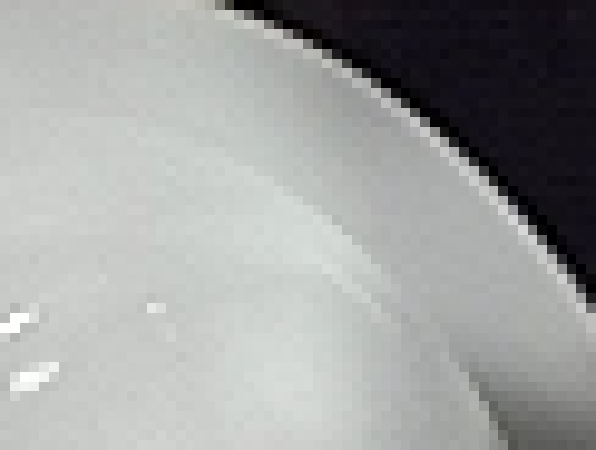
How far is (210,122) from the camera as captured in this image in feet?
0.527

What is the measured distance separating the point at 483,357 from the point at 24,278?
0.337 feet

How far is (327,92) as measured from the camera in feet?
0.491

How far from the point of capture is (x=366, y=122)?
0.148 meters

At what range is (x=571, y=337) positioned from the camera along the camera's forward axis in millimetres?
141

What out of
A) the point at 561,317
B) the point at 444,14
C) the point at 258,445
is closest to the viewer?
the point at 561,317

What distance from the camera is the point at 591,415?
0.460 ft

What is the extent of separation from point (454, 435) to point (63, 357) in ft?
0.293

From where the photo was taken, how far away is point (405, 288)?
0.522 ft

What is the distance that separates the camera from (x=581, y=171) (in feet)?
1.315

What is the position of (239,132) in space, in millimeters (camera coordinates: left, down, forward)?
(10, -17, 160)

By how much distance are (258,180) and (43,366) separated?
73mm

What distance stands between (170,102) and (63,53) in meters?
0.021

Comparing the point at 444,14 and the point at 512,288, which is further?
the point at 444,14

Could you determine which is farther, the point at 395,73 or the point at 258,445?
the point at 395,73

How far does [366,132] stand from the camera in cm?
14.9

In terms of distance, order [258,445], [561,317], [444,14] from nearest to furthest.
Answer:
[561,317] → [258,445] → [444,14]

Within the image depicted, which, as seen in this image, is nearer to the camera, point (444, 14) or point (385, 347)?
point (385, 347)

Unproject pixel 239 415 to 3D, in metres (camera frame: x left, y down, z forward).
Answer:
(0.012, 0.040, 0.196)

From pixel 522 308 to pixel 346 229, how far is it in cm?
3.6

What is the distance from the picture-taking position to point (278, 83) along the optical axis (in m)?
0.152

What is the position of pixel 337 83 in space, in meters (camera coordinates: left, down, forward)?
(-0.007, -0.024, 0.148)
